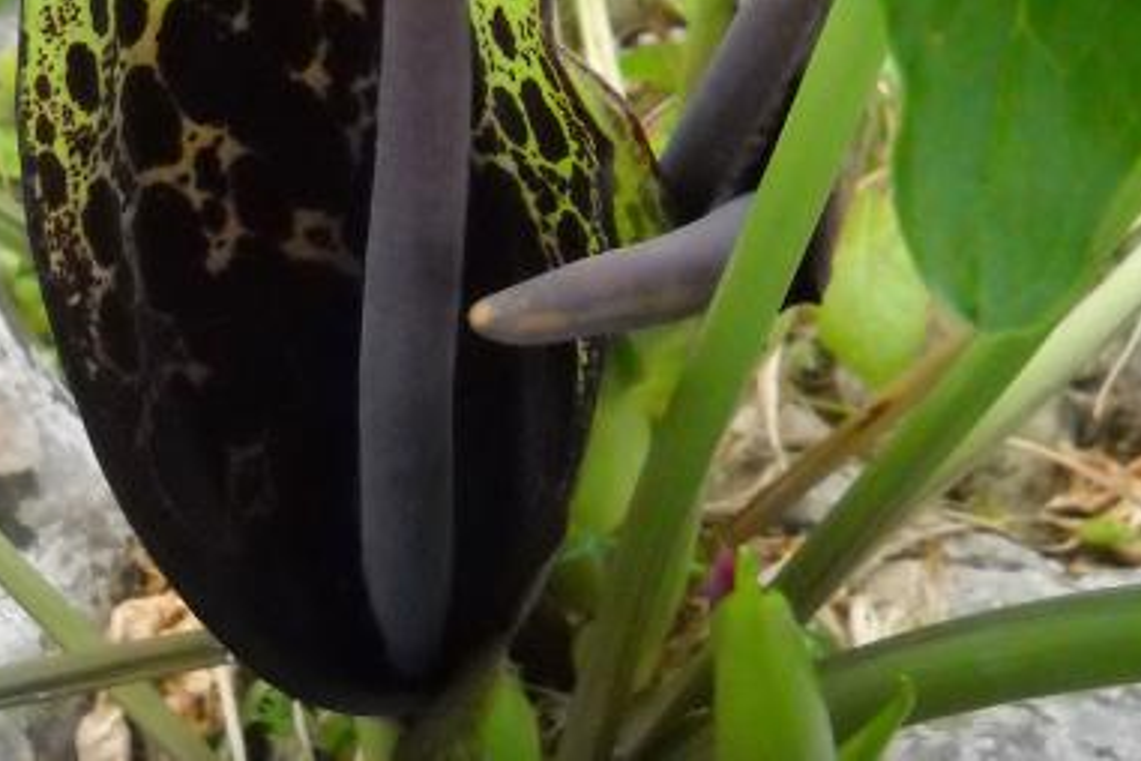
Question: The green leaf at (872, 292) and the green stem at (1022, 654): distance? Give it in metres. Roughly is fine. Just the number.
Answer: 0.16

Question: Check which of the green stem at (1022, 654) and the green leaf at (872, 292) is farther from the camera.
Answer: green leaf

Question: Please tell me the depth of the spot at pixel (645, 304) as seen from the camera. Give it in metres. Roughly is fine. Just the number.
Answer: 0.37

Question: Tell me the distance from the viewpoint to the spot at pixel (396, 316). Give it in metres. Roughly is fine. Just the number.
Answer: 0.37

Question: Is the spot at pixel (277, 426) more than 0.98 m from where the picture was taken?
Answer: No.

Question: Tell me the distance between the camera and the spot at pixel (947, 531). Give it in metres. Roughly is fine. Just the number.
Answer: 0.54

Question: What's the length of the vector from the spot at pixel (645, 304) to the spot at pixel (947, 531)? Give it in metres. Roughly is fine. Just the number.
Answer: 0.18

